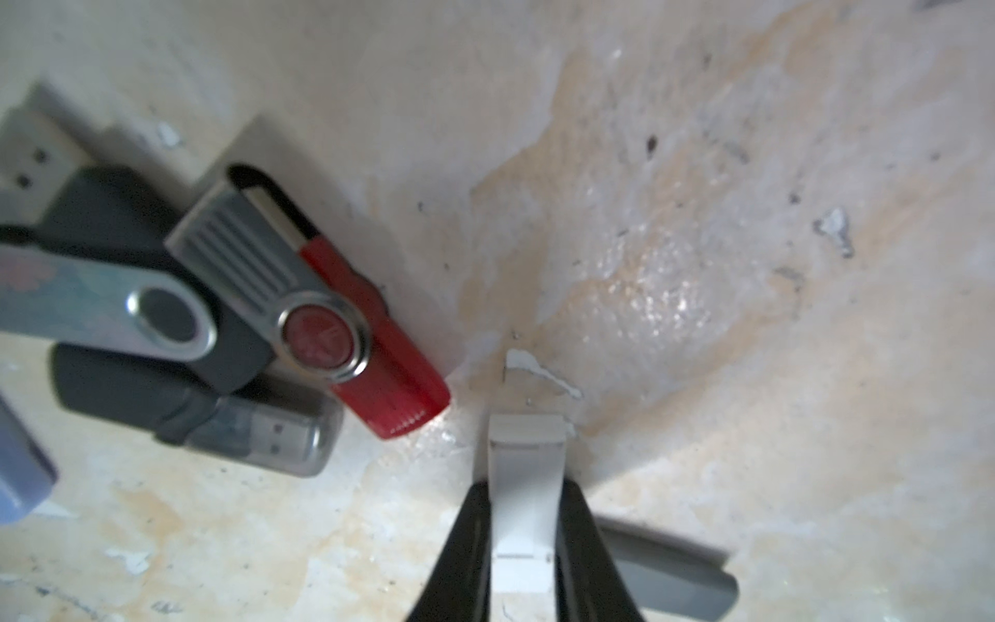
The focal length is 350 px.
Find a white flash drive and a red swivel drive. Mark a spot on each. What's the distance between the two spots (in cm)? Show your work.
White flash drive: pixel (525, 457), depth ≈ 7.9 cm
Red swivel drive: pixel (345, 317), depth ≈ 6.4 cm
Offset across the image ≈ 4.5 cm
Depth offset = 7.9 - 6.4 = 1.5 cm
Straight-line distance = √(offset across the image² + depth offset²) = √(4.5² + 1.5²) = 4.7 cm
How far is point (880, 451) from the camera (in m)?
0.090
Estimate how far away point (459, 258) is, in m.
0.070
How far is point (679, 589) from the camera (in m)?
0.101
